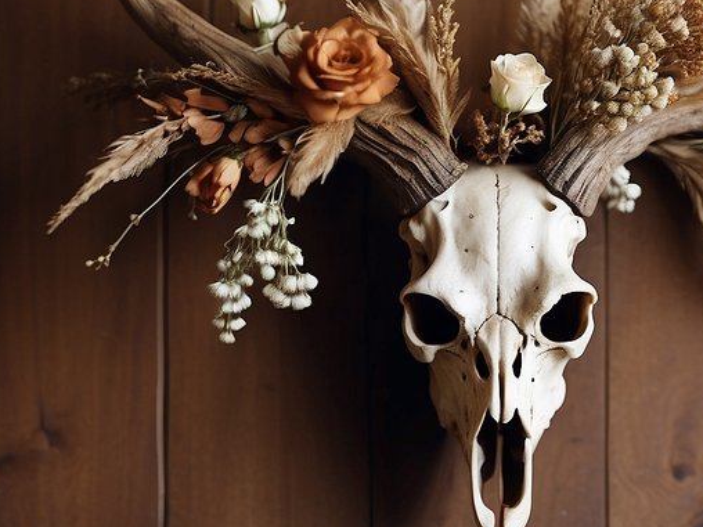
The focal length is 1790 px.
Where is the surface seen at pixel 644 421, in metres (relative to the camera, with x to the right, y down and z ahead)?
(0.30, 0.16, 1.81)

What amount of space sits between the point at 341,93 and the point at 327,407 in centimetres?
37

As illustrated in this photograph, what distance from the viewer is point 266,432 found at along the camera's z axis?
182cm

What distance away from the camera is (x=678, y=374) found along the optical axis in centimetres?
182

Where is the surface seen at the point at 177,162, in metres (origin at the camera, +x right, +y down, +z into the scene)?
(-0.18, -0.10, 1.84)

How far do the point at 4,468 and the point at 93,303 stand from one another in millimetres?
189

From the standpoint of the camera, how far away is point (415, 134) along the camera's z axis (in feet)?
5.48

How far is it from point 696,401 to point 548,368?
0.86 ft

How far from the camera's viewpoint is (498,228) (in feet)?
5.35

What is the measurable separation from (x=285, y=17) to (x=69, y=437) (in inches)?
19.1

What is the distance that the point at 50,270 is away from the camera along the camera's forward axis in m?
1.85

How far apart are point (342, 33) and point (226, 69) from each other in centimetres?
14

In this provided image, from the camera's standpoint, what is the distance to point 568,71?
5.55 feet

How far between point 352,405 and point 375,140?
0.97ft

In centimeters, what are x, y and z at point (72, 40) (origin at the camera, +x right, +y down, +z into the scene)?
(-29, -24, 189)

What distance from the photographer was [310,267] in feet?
5.98

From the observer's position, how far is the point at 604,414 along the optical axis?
1.81m

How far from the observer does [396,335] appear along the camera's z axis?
5.96 feet
